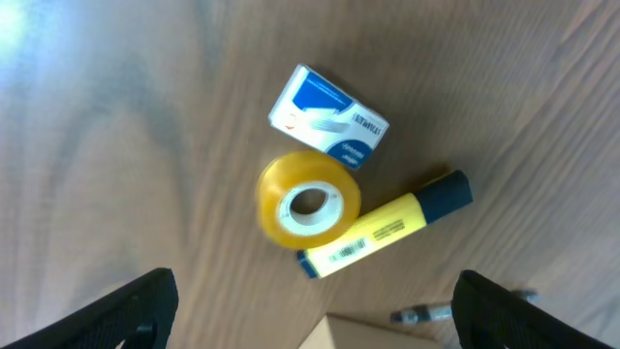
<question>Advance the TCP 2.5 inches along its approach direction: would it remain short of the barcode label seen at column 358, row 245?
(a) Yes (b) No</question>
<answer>a</answer>
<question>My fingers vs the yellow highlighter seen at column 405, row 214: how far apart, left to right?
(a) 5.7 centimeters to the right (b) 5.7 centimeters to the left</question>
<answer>a</answer>
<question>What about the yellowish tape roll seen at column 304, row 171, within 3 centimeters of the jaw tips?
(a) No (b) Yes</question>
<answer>a</answer>
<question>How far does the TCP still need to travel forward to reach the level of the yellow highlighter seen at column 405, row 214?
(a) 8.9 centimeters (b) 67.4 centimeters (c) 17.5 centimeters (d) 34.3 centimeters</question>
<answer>a</answer>
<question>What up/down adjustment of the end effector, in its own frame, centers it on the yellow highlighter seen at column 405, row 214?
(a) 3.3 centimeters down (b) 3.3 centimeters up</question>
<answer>a</answer>
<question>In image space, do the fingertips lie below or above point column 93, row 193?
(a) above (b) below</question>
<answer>b</answer>
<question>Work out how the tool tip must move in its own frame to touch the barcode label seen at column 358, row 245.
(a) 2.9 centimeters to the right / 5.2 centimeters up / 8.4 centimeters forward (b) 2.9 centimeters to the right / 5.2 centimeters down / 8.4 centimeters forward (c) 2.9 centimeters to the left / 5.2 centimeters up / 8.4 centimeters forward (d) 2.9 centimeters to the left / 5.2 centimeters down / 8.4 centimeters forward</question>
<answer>b</answer>
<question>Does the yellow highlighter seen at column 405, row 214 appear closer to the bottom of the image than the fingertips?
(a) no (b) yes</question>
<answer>a</answer>
